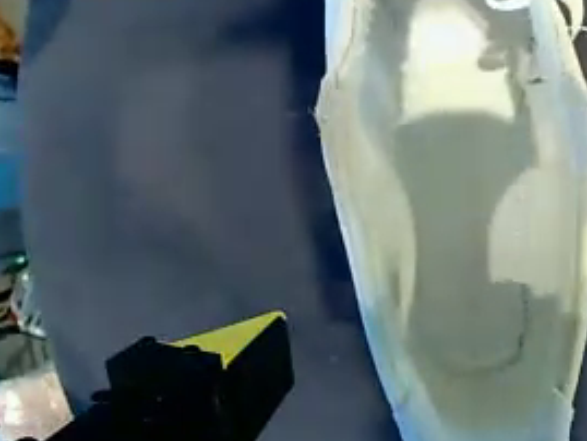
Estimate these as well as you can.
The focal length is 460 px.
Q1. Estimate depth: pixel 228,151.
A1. 24.1 centimeters

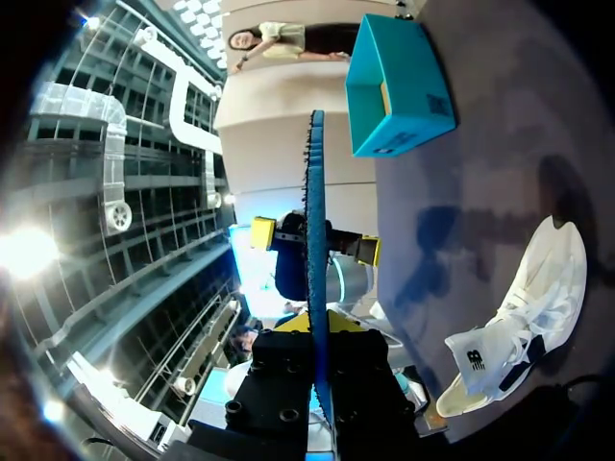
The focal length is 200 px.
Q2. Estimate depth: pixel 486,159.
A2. 22.3 centimeters

